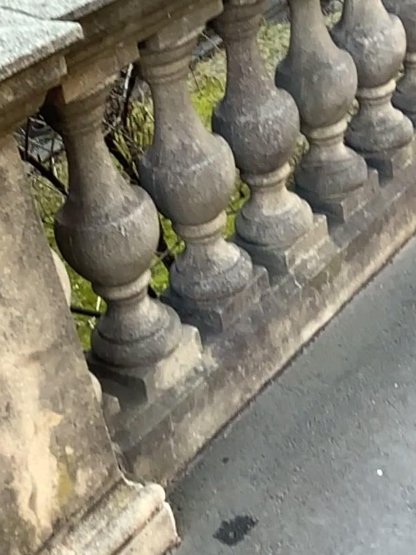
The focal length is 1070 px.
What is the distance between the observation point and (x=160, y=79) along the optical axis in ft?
6.65

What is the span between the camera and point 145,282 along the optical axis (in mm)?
2229

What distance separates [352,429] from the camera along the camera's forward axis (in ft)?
7.55

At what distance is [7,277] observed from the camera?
67.1 inches

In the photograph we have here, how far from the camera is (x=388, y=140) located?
2.78 m

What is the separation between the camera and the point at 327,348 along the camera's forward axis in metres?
2.56

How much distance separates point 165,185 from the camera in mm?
2168

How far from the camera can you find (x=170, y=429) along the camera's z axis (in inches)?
88.3

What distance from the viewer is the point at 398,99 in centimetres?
283
